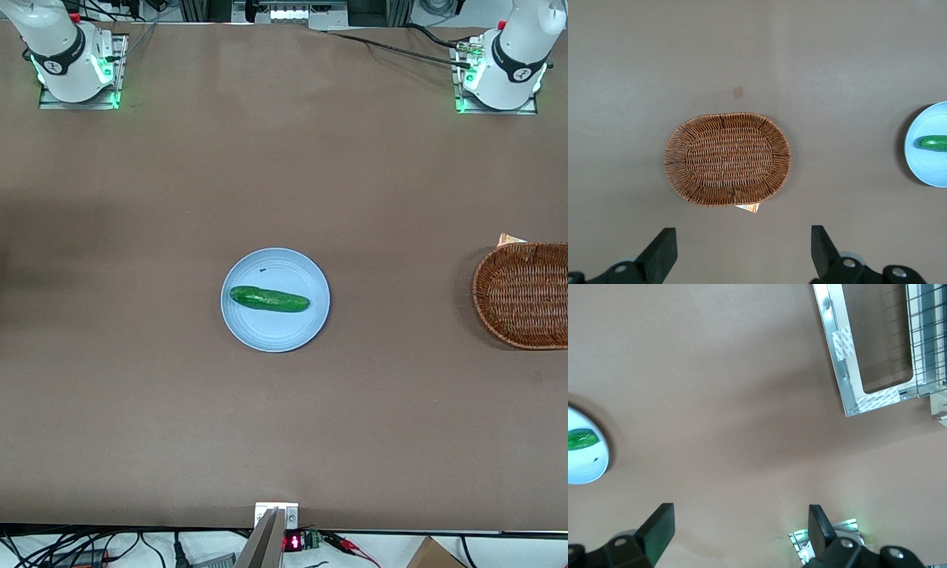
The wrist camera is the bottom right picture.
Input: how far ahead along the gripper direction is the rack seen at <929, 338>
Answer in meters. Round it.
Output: 0.25 m.
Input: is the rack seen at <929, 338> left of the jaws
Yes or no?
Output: No.
